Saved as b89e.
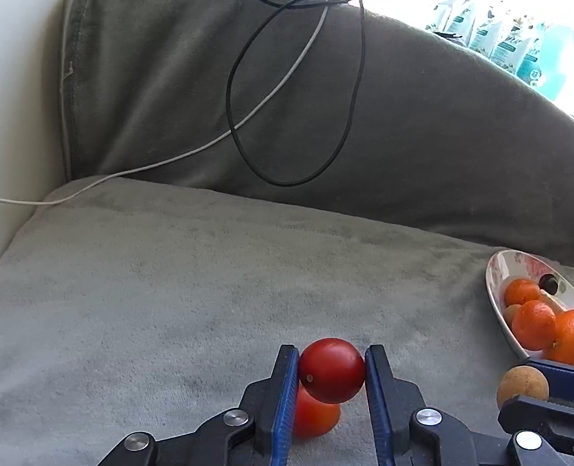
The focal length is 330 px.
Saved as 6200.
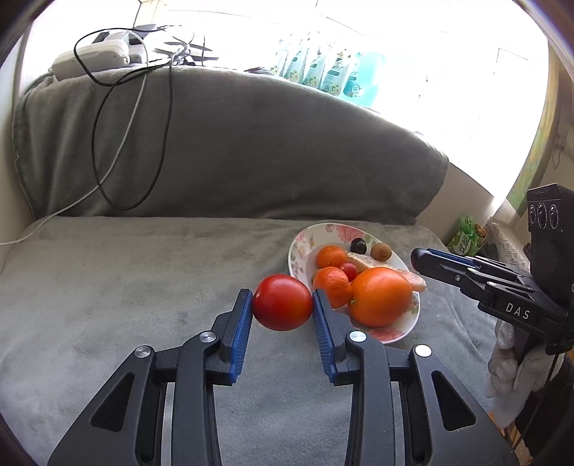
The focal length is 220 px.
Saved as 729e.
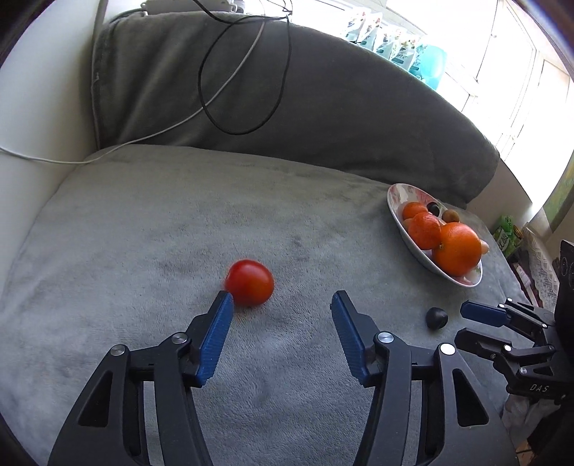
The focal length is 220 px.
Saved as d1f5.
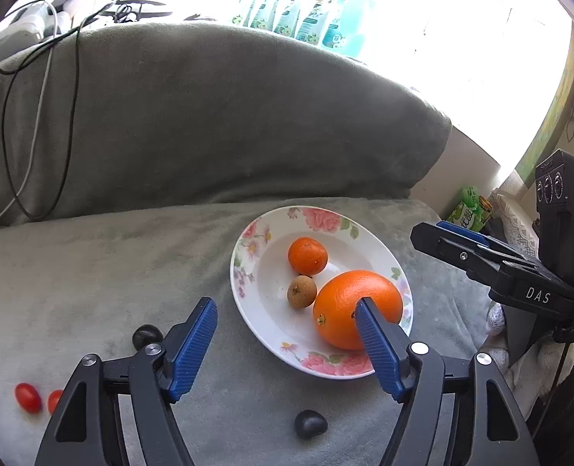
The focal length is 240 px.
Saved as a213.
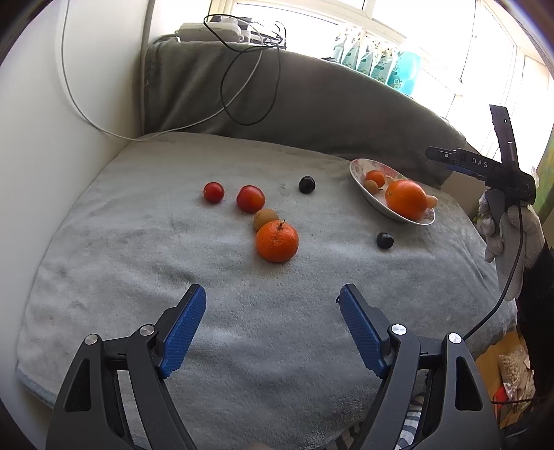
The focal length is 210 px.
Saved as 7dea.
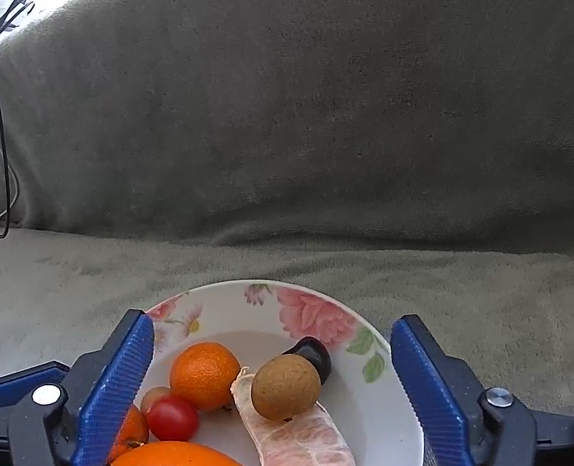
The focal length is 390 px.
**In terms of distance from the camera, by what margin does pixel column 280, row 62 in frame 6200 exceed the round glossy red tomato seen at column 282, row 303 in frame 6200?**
38.5 cm

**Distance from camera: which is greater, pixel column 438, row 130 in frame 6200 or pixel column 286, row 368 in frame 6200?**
Pixel column 438, row 130 in frame 6200

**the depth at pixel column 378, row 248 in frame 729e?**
22.0 cm

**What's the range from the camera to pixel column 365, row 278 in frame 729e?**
18.8 cm

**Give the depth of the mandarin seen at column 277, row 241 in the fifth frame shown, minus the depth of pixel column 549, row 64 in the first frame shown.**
-30.0 cm

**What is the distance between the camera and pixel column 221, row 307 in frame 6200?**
19.9 cm

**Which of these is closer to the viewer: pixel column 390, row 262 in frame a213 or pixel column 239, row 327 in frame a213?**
Pixel column 239, row 327 in frame a213

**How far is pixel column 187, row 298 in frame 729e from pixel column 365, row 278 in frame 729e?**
14.9 cm

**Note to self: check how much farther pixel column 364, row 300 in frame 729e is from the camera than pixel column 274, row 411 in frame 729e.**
7.2 cm

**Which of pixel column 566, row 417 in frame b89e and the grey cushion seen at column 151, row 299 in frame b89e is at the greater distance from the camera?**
The grey cushion seen at column 151, row 299 in frame b89e

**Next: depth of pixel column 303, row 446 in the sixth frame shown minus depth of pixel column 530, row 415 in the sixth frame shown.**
8.1 cm

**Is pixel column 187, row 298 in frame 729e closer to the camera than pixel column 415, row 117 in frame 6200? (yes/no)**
Yes

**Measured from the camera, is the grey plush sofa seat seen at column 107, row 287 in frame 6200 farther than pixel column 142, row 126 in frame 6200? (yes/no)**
No

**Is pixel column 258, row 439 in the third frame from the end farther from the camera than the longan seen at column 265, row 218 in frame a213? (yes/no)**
No

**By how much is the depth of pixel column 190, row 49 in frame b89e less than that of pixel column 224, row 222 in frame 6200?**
5.3 cm

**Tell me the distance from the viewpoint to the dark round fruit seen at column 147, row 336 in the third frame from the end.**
13.4 cm

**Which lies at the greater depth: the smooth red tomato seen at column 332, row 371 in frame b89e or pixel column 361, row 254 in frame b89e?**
Pixel column 361, row 254 in frame b89e

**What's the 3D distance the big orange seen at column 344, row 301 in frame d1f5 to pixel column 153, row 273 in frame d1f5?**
16.1 cm

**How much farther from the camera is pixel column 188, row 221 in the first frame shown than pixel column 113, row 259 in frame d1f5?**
8.8 cm

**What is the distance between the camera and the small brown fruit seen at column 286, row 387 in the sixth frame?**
14.7 cm

